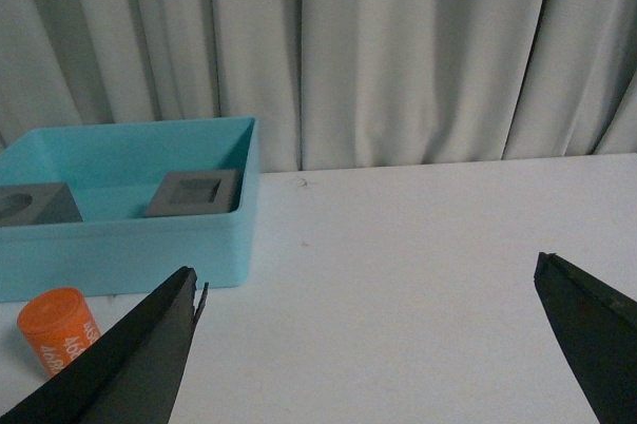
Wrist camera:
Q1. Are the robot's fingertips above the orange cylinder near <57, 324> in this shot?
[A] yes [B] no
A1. [A] yes

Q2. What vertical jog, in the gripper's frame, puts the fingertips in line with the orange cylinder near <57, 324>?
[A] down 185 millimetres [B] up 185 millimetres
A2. [A] down 185 millimetres

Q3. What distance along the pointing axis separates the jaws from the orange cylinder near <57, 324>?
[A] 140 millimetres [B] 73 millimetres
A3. [A] 140 millimetres

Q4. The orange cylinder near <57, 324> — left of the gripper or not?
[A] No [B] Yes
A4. [B] Yes

